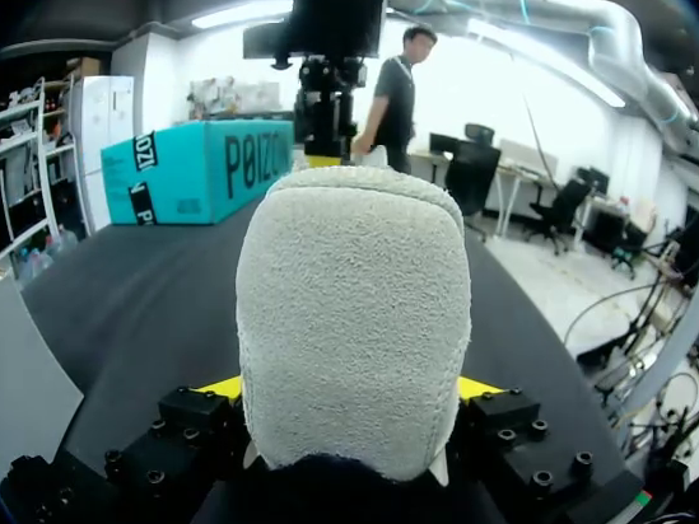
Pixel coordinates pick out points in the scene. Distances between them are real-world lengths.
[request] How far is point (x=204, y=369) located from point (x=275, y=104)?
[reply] 296.8 centimeters.
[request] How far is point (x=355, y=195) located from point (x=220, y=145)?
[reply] 38.0 centimeters.
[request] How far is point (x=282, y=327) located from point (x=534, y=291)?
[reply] 215.0 centimeters.
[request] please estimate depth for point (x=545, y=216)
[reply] 235.7 centimeters.
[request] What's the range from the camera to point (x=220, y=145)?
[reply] 34.8 centimeters.
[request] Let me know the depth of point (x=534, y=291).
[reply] 167.7 centimeters.
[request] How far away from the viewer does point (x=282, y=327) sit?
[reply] 6.3 centimeters.
